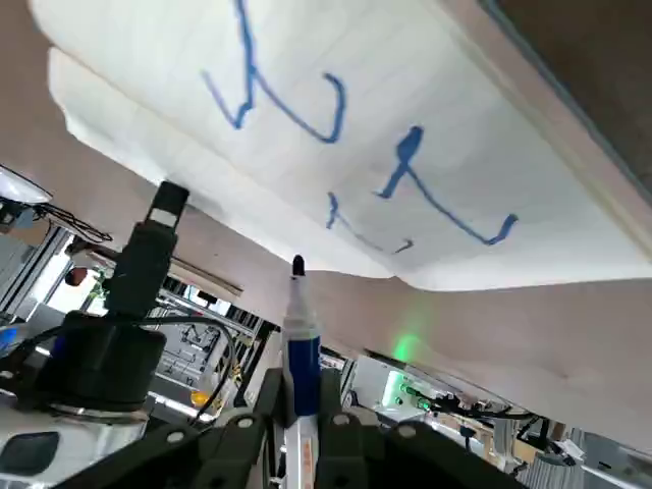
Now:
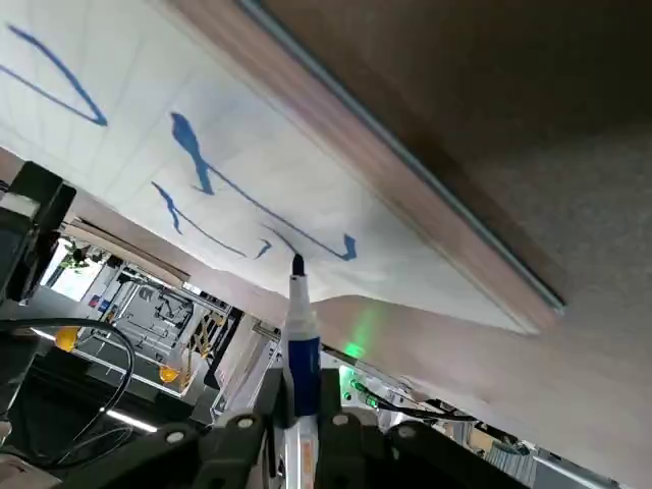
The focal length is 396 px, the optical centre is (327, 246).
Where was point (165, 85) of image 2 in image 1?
[441, 99]
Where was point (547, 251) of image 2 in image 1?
out of view
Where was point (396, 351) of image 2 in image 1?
[473, 338]
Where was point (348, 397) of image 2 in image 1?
[400, 402]
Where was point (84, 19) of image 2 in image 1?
[408, 62]
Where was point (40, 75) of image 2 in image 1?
[315, 101]
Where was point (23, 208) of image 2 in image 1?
[166, 220]
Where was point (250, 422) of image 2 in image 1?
on the gripper
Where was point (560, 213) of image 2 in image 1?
out of view
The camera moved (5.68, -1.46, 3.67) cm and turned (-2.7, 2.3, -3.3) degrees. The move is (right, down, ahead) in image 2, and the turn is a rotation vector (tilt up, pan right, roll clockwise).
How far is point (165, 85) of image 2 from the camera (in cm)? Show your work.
In image 1: (441, 99)
Lens distortion: small
Corrected for the turn = (441, 99) rotated by (2.7, -2.3, 3.3) degrees = (435, 86)
Disparity in x = 435 - 165 = 270 px
Pixels from centre = 435 - 327 = 108 px
Depth = (focal length * move right - pixels from centre * move ahead) / disparity = (396 * 5.68 - 108 * 3.67) / 270 = (2249.28 - 396.36) / 270 = 1852.92 / 270 = 6.9 cm
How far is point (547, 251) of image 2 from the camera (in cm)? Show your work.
In image 1: out of view, so can't triangulate
Depth: about 7.7 cm
